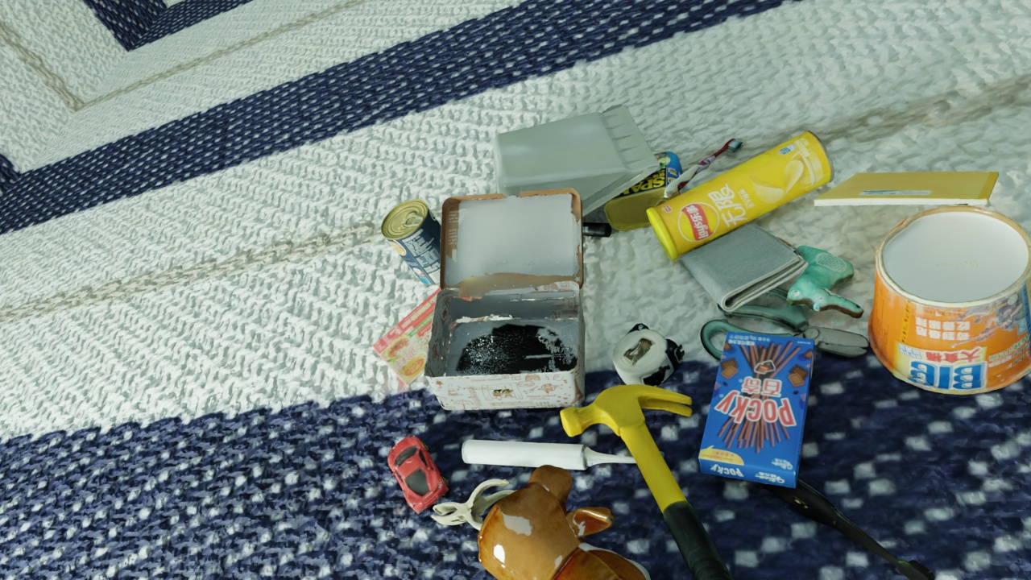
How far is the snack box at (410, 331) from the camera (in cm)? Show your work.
Edge pixels: (372, 348), (440, 290)
Actual size: about 11.6 cm
Size in the image = sqrt((440 - 372)^2 + (348 - 290)^2) = 89 px
Focal length: about 740 px
Distance = focal length * actual size / size in the image = 740 * 11.6 / 89 = 96.4 cm
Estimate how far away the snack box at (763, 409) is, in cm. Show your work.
Edge pixels: (767, 334), (747, 481)
Actual size: about 14.1 cm
Size in the image = sqrt((767 - 747)^2 + (481 - 334)^2) = 148 px
Distance = focal length * actual size / size in the image = 740 * 14.1 / 148 = 70.5 cm
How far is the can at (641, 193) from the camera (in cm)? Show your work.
Edge pixels: (680, 161), (612, 229)
Actual size: about 12.8 cm
Size in the image = sqrt((680 - 612)^2 + (229 - 161)^2) = 96 px
Distance = focal length * actual size / size in the image = 740 * 12.8 / 96 = 98.7 cm
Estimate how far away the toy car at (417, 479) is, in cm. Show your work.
Edge pixels: (398, 441), (434, 503)
Actual size: about 8.3 cm
Size in the image = sqrt((434 - 398)^2 + (503 - 441)^2) = 72 px
Distance = focal length * actual size / size in the image = 740 * 8.3 / 72 = 85.3 cm
